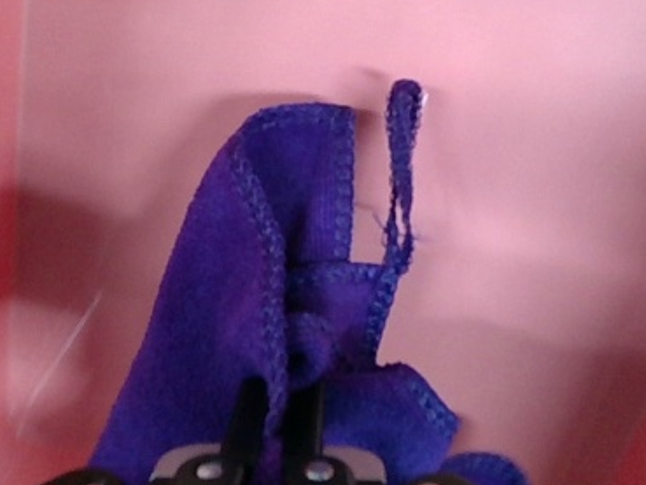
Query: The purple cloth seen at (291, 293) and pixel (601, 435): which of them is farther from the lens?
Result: Pixel (601, 435).
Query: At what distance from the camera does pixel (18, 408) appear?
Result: Approximately 24.0 cm.
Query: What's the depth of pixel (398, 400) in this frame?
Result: Approximately 16.2 cm.
